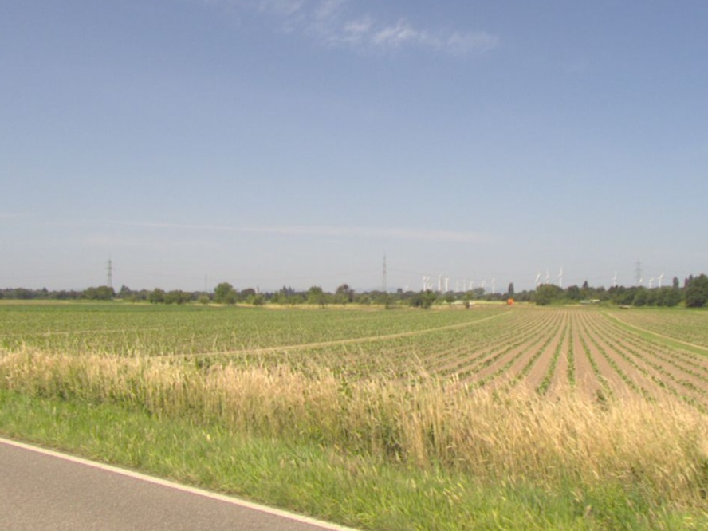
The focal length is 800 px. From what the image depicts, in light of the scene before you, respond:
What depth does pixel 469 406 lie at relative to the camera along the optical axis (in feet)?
48.2

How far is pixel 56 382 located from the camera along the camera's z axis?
1121 centimetres

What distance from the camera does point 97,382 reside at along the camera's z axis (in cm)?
1069

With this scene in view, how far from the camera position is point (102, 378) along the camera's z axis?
10696mm

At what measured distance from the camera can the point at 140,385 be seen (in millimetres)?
10608

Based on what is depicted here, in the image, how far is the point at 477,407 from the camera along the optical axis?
14512 millimetres

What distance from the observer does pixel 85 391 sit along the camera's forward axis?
11.0 meters

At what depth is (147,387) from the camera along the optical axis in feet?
34.4

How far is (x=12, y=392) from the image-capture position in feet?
39.0
